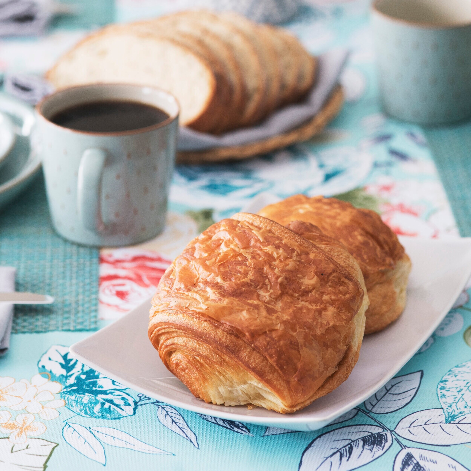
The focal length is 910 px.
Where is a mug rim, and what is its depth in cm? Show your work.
Location: (109, 133)
Opposite edges: (34, 108), (178, 113)
Span in pixels = sqrt((178 - 34)^2 + (113 - 108)^2) = 144 px
Real span: about 8.6 cm
Depth = focal length * real span / span in pixels = 910 * 8.6 / 144 = 54.3 cm
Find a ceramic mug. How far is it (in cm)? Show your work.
Location: (108, 168)
Opposite edges: (107, 245), (108, 85)
Span in pixels = sqrt((108 - 107)^2 + (245 - 85)^2) = 160 px
Real span: about 9.6 cm
Depth = focal length * real span / span in pixels = 910 * 9.6 / 160 = 54.6 cm
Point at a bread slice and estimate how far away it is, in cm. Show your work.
Location: (143, 69)
Opposite edges: (69, 51), (215, 89)
Span in pixels = sqrt((215 - 69)^2 + (89 - 51)^2) = 151 px
Real span: about 11.0 cm
Depth = focal length * real span / span in pixels = 910 * 11.0 / 151 = 66.3 cm
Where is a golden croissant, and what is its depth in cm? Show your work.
Location: (259, 314)
Opposite edges: (150, 322), (367, 305)
Span in pixels = sqrt((367 - 150)^2 + (322 - 305)^2) = 218 px
Real span: about 10.3 cm
Depth = focal length * real span / span in pixels = 910 * 10.3 / 218 = 43.0 cm
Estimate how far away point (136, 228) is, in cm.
56.4
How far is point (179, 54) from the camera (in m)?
0.652
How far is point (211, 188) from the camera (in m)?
0.627
